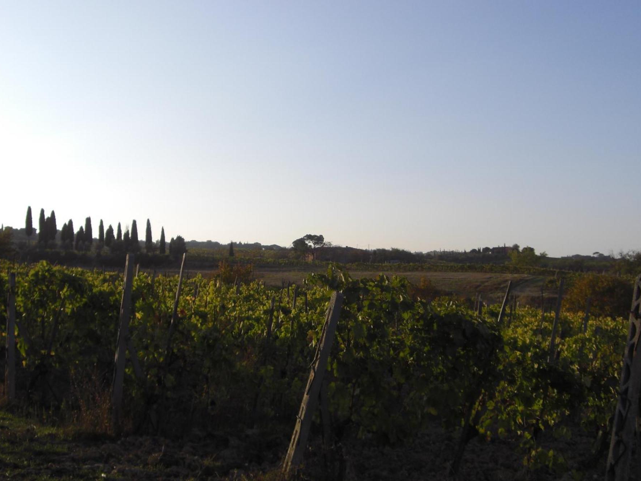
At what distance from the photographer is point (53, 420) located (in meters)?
5.72

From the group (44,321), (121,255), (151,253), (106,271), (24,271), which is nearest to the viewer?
(44,321)

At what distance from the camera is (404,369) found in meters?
4.88

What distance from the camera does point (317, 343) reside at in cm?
485

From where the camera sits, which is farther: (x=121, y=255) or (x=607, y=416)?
(x=121, y=255)

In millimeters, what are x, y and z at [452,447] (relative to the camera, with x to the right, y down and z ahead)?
(1500, 2354, 5978)

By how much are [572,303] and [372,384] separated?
29080mm

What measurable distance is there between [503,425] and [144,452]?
332 centimetres

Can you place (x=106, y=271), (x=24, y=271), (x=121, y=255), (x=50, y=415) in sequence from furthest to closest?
(x=121, y=255), (x=106, y=271), (x=24, y=271), (x=50, y=415)

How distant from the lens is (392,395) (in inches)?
191

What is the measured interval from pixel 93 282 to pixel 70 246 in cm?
6362

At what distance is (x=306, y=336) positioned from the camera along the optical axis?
21.8 ft

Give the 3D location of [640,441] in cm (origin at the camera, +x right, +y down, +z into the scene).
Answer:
(224, 141, 368)

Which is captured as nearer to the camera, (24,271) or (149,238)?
(24,271)

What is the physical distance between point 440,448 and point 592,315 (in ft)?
64.1

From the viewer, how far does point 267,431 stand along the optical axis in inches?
230

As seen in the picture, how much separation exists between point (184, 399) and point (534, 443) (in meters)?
3.60

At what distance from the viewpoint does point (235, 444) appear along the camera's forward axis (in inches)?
215

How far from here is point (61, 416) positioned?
583cm

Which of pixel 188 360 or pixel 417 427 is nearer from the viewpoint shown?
pixel 417 427

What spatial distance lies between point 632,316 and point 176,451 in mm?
4133

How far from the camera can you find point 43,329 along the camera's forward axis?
280 inches

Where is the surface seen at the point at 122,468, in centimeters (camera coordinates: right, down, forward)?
(-168, 194, 448)
